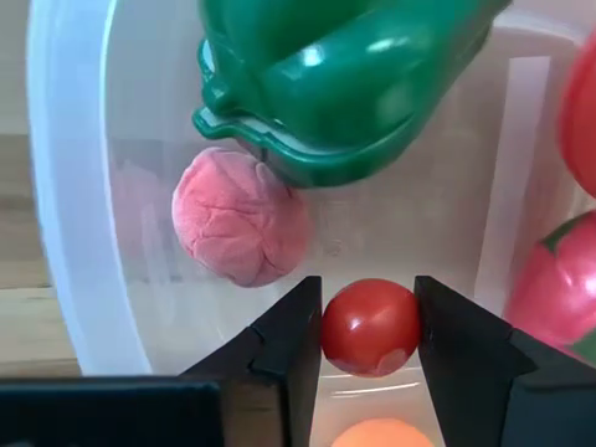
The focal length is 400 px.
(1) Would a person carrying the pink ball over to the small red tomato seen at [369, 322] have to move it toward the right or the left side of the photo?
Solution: right
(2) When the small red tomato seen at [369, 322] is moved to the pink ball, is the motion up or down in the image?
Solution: up
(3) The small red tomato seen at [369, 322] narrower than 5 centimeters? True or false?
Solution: true
